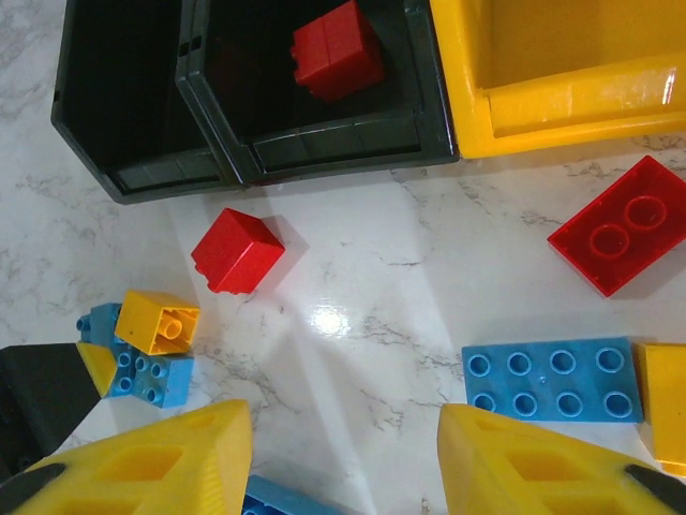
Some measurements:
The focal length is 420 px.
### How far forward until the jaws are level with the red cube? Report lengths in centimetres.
15 cm.

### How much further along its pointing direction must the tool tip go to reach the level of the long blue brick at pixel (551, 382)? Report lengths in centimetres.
6 cm.

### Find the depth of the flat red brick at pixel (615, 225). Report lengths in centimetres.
16 cm.

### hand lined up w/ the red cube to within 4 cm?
No.

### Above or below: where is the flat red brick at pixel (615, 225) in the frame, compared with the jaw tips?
Above.

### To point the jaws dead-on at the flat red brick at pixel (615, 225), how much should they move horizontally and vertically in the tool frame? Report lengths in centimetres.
Right: 10 cm, then up: 2 cm.

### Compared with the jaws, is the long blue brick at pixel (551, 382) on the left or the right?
Right.

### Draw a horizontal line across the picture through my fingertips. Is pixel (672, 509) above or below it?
Below.

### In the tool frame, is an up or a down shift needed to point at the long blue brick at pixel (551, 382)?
Down.

